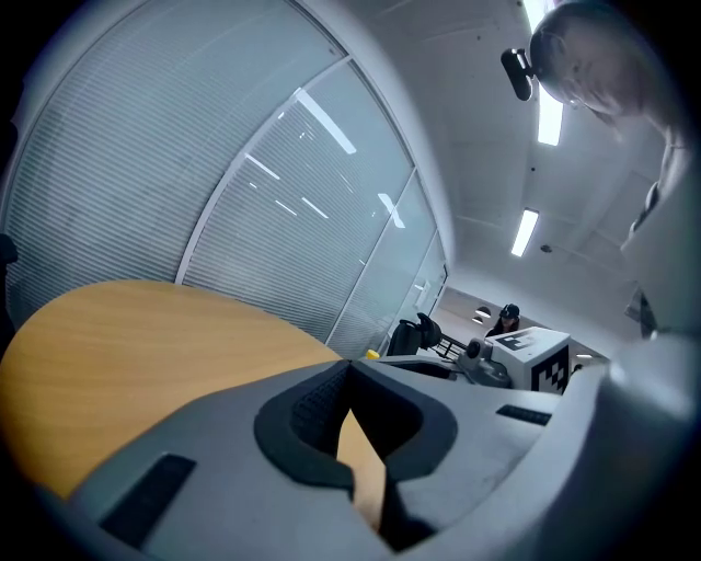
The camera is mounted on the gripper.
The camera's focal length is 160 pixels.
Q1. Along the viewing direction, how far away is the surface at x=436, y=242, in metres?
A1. 2.333m.

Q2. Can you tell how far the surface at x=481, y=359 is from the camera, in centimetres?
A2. That's 12.9cm.

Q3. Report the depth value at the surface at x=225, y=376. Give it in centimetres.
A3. 29.8cm, roughly.

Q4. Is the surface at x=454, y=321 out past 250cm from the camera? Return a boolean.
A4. True

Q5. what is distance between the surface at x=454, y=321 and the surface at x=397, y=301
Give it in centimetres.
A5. Roughly 397.8cm.

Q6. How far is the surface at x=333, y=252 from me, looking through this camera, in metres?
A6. Depth: 1.086m.

